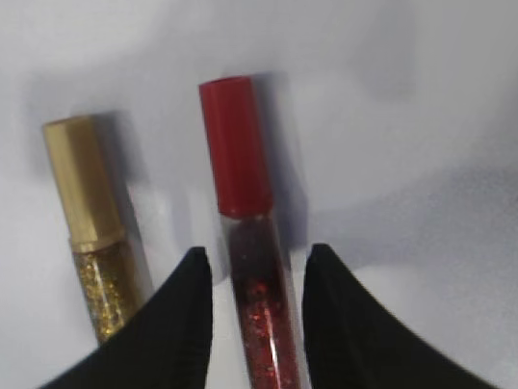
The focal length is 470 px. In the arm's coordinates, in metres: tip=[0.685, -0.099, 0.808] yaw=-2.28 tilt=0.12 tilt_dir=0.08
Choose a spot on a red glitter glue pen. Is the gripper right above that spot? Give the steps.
Red glitter glue pen: at (228, 101)
Where the gripper would land: (254, 259)
Offset right in the picture ≈ -0.005 m
Offset up in the picture ≈ 0.042 m
Picture right, in the arm's axes = (cos(yaw), sin(yaw)) = (cos(-2.28), sin(-2.28)) = (-0.651, -0.759)
Picture up, in the arm's axes = (-sin(yaw), cos(yaw)) = (0.759, -0.651)
Move = offset right * picture right + offset up * picture up = -0.005 * (-0.651, -0.759) + 0.042 * (0.759, -0.651) = (0.035, -0.024) m
Target = tip + move = (0.685, -0.099) + (0.035, -0.024) = (0.720, -0.123) m
Length of the move = sqrt(0.035^2 + (-0.024)^2) = 0.042 m
Lined up (within 0.02 m)? 0.042 >= 0.02, so no
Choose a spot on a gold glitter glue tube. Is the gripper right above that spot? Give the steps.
Gold glitter glue tube: at (104, 260)
Where the gripper would land: (254, 259)
Offset right in the picture ≈ -0.037 m
Offset up in the picture ≈ 0.001 m
Picture right, in the arm's axes = (cos(yaw), sin(yaw)) = (cos(-2.28), sin(-2.28)) = (-0.651, -0.759)
Picture up, in the arm's axes = (-sin(yaw), cos(yaw)) = (0.759, -0.651)
Move = offset right * picture right + offset up * picture up = -0.037 * (-0.651, -0.759) + 0.001 * (0.759, -0.651) = (0.025, 0.027) m
Target = tip + move = (0.685, -0.099) + (0.025, 0.027) = (0.710, -0.072) m
Length of the move = sqrt(0.025^2 + 0.027^2) = 0.037 m
Lined up (within 0.02 m)? 0.037 >= 0.02, so no
